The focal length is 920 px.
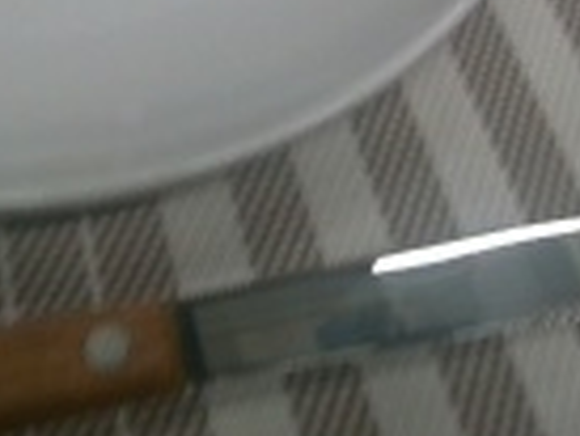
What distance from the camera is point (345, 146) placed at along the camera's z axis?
15.1 cm

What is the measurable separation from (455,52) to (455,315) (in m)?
0.050

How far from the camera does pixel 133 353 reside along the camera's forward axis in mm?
122

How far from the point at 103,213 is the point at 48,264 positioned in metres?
0.011

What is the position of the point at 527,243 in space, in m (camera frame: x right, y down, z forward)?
(0.036, 0.004, 0.145)

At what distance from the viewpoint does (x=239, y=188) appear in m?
0.146

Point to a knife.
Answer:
(268, 323)

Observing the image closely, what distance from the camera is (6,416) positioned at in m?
0.119

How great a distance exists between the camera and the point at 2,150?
0.128 meters

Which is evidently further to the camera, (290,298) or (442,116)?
(442,116)

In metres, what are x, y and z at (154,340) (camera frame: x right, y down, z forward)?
(-0.018, 0.016, 0.123)

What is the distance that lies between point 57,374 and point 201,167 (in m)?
0.033

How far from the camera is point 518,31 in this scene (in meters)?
0.166

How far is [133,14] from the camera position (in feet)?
0.510

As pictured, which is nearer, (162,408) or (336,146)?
(162,408)

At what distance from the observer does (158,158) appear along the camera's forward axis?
12.6 centimetres

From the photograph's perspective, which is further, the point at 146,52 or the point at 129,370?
the point at 146,52
